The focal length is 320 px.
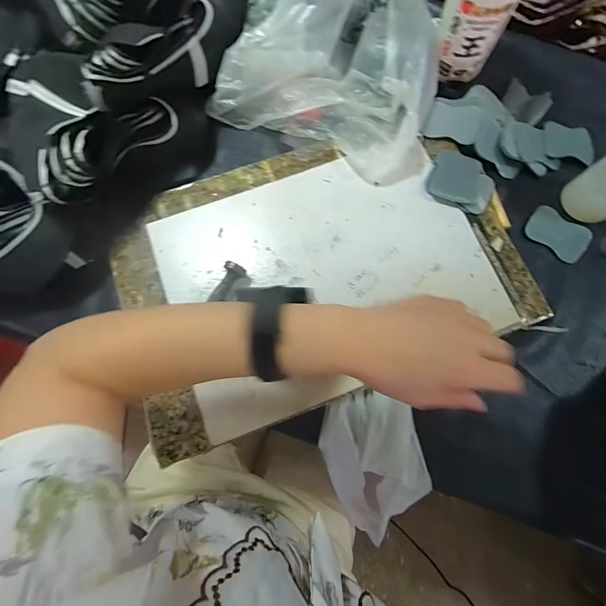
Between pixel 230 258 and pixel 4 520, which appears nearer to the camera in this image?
pixel 4 520

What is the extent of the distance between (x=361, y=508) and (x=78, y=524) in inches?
17.39

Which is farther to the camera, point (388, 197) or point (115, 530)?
point (388, 197)

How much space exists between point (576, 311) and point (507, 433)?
0.590ft

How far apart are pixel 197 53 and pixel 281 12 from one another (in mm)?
117

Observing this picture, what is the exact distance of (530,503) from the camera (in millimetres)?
377

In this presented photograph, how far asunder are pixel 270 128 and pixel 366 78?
15.2cm

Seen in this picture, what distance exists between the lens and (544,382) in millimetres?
390

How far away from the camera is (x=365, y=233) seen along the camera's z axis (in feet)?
1.39

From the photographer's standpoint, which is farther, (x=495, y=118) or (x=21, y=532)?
(x=495, y=118)

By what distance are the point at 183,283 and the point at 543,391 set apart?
0.45 m

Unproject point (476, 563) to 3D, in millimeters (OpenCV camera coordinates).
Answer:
(490, 735, 915)

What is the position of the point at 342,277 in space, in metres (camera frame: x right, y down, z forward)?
(0.049, -0.032, 0.408)

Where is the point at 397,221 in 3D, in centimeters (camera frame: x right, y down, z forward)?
(12.3, -10.7, 42.6)

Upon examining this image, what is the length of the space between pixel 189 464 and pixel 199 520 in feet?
0.69

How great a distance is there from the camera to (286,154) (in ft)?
1.49

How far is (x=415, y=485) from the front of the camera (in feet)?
1.19

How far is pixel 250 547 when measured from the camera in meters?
0.24

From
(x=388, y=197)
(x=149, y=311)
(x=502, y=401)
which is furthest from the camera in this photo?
(x=388, y=197)

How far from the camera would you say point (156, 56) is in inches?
14.59

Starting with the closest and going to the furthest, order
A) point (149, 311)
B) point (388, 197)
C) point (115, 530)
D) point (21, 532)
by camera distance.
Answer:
point (21, 532) < point (115, 530) < point (149, 311) < point (388, 197)

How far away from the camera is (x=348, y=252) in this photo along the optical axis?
0.42 meters

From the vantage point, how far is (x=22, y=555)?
14.4 cm
